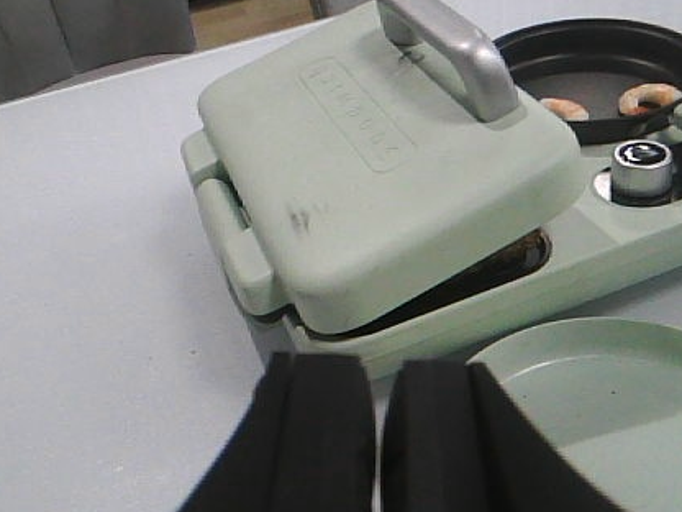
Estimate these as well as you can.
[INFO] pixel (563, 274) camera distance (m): 0.42
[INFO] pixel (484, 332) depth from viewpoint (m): 0.42
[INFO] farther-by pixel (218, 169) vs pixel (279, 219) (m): 0.09
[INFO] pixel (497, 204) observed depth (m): 0.38
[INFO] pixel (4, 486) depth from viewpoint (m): 0.44
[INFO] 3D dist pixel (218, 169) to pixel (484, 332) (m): 0.20
